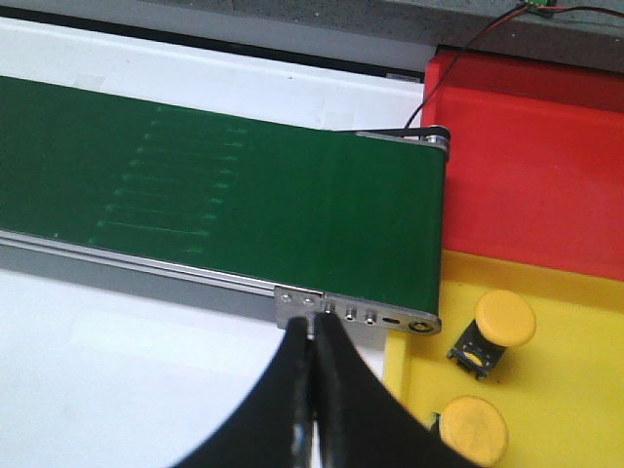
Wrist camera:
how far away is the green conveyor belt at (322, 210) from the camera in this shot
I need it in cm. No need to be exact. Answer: 36
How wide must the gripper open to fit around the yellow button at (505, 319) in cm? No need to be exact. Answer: 4
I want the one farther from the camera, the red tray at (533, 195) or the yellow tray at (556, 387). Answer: red tray
